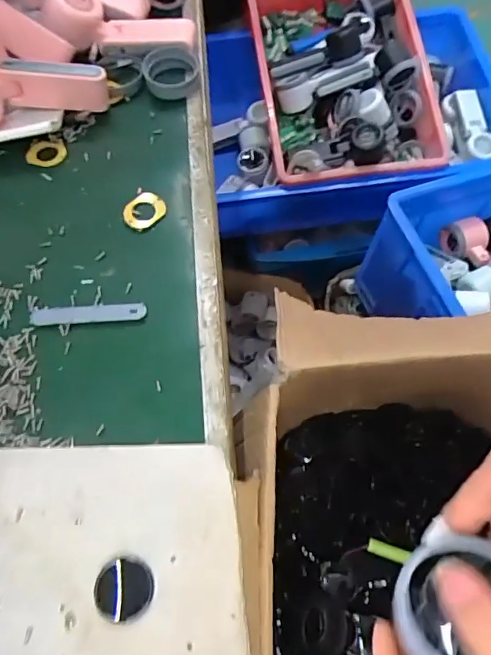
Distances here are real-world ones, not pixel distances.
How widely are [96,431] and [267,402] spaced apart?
13.6cm

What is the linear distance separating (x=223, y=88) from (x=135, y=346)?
2.642 feet

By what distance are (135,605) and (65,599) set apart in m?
0.05

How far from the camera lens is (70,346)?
1.382 feet

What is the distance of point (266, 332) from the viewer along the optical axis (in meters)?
1.08

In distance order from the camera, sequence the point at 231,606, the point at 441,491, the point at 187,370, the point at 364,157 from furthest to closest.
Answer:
the point at 364,157, the point at 441,491, the point at 187,370, the point at 231,606

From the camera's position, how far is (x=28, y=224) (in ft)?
1.58

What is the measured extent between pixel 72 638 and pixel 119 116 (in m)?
0.48

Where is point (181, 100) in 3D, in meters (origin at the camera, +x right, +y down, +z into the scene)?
(-0.068, -0.241, 0.541)

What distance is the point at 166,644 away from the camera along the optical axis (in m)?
0.33

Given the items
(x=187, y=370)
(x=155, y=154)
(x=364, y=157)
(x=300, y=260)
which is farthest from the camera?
(x=300, y=260)

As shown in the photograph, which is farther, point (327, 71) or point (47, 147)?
point (327, 71)

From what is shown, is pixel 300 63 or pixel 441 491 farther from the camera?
pixel 300 63

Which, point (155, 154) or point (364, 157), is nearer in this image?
point (155, 154)

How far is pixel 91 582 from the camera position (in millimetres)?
341

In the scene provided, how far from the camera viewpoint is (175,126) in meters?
0.52

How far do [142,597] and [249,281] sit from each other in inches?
29.11

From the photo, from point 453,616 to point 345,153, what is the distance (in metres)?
0.76

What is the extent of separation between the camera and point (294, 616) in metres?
0.52

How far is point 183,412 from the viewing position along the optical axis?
0.40m

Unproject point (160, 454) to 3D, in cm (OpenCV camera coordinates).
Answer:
(-6.3, 9.4, 37.5)

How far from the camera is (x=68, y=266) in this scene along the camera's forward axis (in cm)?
45.7

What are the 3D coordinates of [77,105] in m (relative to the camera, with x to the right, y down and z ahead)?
(-0.173, -0.228, 0.522)
